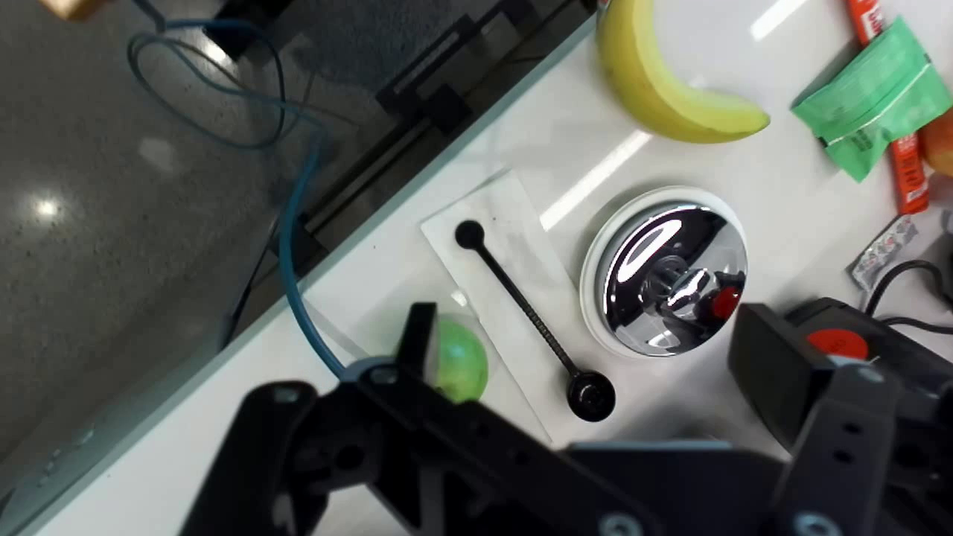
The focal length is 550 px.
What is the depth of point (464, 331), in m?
0.387
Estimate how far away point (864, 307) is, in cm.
52.4
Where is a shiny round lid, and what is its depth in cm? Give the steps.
Location: (673, 261)
Endpoints: (618, 340), (721, 215)
Apparent span = sqrt((721 - 618)**2 + (340 - 215)**2) = 162 px
Real span ~ 12.4 cm
Depth = focal length * real span / apparent span = 550 * 12.4 / 162 = 42.1 cm
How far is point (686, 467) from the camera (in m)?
0.092
